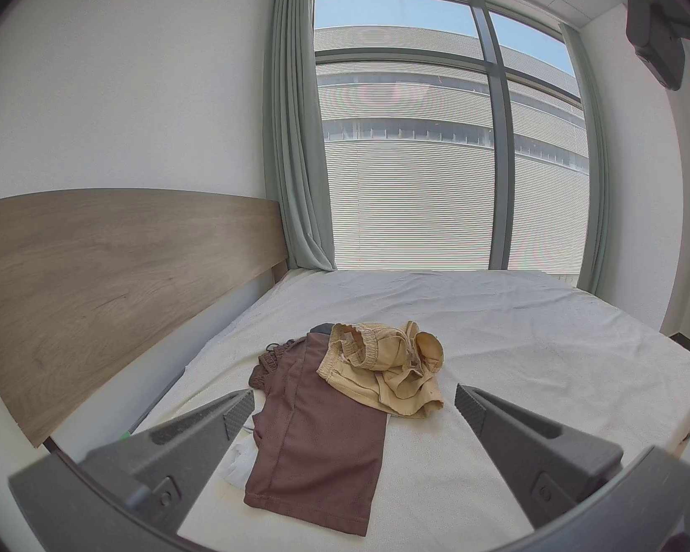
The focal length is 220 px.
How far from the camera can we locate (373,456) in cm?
28.0

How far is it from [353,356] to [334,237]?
3.797 feet

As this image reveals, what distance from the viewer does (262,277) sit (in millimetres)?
1160

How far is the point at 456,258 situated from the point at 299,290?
1.221 metres

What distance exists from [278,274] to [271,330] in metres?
0.765

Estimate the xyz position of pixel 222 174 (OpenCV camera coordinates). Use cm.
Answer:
(-53.7, -44.5, 82.4)

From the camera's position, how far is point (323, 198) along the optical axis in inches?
53.12

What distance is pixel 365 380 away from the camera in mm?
419

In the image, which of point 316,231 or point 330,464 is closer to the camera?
point 330,464

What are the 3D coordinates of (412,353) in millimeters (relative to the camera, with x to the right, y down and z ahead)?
(157, 180, 469)

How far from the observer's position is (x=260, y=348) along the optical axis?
0.587 meters

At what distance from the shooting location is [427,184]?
143.5 cm

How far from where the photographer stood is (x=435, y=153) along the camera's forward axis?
137.7 centimetres

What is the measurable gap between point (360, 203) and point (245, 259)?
0.889 metres

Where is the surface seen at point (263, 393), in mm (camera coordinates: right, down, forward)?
(-180, 257, 422)

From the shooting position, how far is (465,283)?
1146 mm

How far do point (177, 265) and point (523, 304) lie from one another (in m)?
1.351

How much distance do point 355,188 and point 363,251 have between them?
455 mm

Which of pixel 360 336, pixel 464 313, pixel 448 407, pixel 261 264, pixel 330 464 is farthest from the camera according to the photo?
pixel 261 264

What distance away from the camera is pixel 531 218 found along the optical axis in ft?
4.395

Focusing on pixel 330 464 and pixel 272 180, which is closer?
pixel 330 464

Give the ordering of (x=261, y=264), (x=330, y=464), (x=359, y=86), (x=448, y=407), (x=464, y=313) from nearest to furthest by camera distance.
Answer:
(x=330, y=464) → (x=448, y=407) → (x=464, y=313) → (x=261, y=264) → (x=359, y=86)

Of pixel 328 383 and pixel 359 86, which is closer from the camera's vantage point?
pixel 328 383
